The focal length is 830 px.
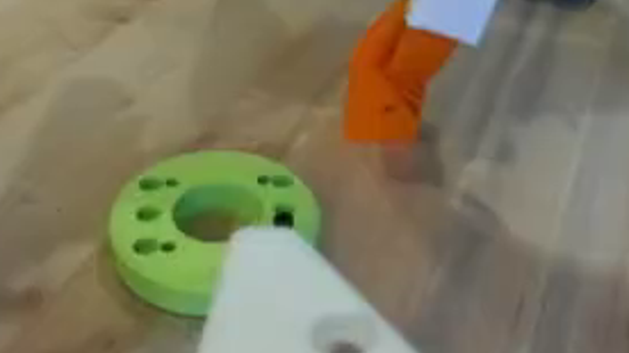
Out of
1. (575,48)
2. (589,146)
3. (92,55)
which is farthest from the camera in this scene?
(575,48)

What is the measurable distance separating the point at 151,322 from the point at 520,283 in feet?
0.529

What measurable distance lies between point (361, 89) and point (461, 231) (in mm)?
90

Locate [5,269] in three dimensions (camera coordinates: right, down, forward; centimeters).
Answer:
(-12.5, 3.8, 37.2)

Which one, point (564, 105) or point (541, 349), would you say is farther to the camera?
point (564, 105)

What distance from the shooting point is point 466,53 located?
52.6 centimetres

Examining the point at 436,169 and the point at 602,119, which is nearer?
the point at 436,169

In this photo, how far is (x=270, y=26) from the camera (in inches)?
20.95

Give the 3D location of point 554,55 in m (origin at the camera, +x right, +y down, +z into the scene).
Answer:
(0.159, -0.080, 0.531)

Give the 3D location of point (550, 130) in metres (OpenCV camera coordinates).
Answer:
(0.137, -0.026, 0.467)

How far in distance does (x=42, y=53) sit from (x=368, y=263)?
0.234 metres

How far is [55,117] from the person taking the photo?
0.450 meters

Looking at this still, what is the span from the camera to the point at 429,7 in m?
0.355

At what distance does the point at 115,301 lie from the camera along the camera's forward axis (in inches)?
14.20

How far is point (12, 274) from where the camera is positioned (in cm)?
37.1

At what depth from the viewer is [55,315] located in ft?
1.164

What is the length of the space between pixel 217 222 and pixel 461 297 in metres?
0.117

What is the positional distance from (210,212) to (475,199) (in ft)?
0.428

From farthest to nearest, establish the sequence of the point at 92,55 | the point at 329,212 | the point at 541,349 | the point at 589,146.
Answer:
1. the point at 92,55
2. the point at 589,146
3. the point at 329,212
4. the point at 541,349

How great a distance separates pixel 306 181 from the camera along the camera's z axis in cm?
42.3

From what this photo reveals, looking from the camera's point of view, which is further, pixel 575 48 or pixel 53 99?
pixel 575 48

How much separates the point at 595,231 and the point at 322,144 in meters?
0.150

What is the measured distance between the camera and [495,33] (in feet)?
1.800
